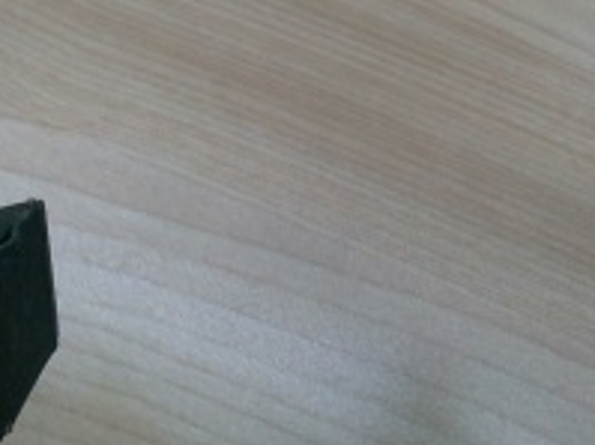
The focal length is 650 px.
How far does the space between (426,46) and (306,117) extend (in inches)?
1.59

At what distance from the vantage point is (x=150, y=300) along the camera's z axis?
0.461 feet

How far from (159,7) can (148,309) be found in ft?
0.267

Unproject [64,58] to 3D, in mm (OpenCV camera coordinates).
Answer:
(-59, -42, 160)

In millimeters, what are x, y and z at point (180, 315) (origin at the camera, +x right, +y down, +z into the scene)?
(-25, 20, 140)

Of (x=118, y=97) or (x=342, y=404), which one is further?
(x=118, y=97)

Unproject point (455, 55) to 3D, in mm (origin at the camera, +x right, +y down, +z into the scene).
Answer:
(42, -45, 173)

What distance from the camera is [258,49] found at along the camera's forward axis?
0.548 feet

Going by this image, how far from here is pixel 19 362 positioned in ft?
0.272

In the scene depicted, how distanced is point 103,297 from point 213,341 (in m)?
0.026

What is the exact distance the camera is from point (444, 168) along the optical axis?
16.0cm

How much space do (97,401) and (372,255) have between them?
0.067 meters

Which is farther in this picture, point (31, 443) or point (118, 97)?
point (118, 97)

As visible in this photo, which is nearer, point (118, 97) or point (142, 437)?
point (142, 437)

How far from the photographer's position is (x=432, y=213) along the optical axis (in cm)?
15.5

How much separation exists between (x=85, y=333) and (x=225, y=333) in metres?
0.030

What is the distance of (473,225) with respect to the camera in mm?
155

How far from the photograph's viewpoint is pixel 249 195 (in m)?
0.152

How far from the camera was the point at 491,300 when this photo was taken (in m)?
0.149

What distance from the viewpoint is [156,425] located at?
0.132 metres

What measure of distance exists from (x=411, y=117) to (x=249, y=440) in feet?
0.283
